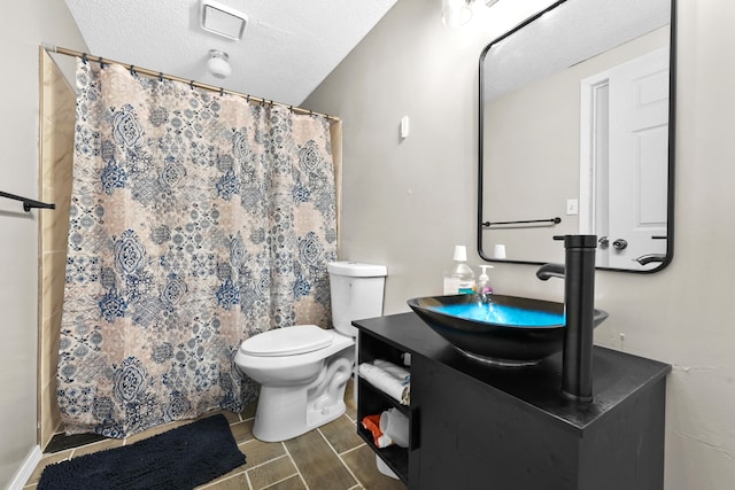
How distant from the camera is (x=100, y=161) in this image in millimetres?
1525

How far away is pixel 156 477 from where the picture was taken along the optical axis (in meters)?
1.28

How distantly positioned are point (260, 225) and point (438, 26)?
1.40 metres

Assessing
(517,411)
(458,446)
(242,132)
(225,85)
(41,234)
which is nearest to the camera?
(517,411)

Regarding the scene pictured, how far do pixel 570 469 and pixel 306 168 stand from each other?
194 cm

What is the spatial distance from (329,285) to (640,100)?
179 centimetres

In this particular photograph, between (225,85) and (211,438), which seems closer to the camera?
(211,438)

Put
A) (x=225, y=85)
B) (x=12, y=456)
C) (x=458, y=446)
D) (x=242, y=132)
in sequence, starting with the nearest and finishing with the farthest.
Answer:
(x=458, y=446) < (x=12, y=456) < (x=242, y=132) < (x=225, y=85)

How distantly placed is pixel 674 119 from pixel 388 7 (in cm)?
149

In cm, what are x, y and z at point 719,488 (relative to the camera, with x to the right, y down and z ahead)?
(78, 54, 68)

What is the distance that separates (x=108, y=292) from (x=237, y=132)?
1081 mm

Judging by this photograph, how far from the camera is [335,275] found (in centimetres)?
188

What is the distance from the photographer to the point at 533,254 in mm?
1014

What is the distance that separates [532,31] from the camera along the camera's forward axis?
1031 millimetres

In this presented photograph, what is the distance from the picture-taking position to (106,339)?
60.1 inches

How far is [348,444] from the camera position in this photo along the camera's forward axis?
4.90ft

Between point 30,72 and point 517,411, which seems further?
point 30,72

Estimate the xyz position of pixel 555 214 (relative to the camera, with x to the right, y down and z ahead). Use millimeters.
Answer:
(582, -96, 951)

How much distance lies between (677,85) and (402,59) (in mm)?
1188

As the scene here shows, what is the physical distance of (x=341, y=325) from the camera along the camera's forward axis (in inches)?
71.5

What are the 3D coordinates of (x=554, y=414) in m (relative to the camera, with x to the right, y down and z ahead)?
(0.32, 0.29, 0.53)

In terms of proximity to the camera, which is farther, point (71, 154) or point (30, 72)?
point (71, 154)

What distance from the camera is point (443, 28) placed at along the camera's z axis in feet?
4.42
